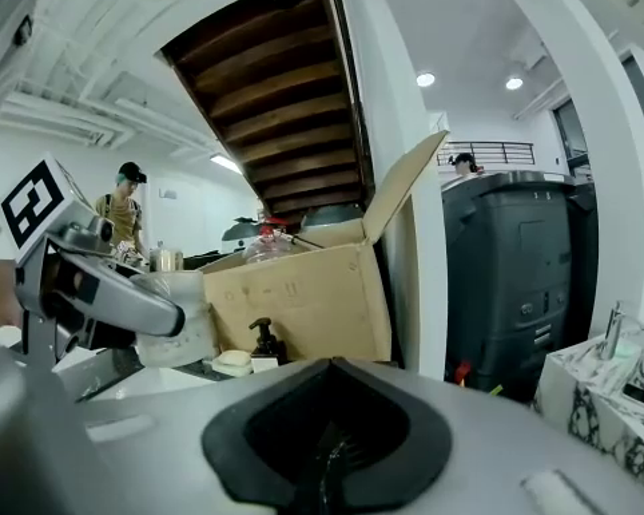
**Question:** Is it the spot at pixel [206, 277] or the dark pump bottle at [262, 343] that's farther from the camera? Return JSON.
**Answer:** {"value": "spot at pixel [206, 277]"}

**Question:** What's the depth of the spot at pixel [330, 75] in this frame, in centimetres? Return JSON.
**Answer:** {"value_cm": 120.3}

**Question:** How far back from the lens is the spot at pixel [458, 118], in centimetres? Return JSON.
**Answer:** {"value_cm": 436.3}

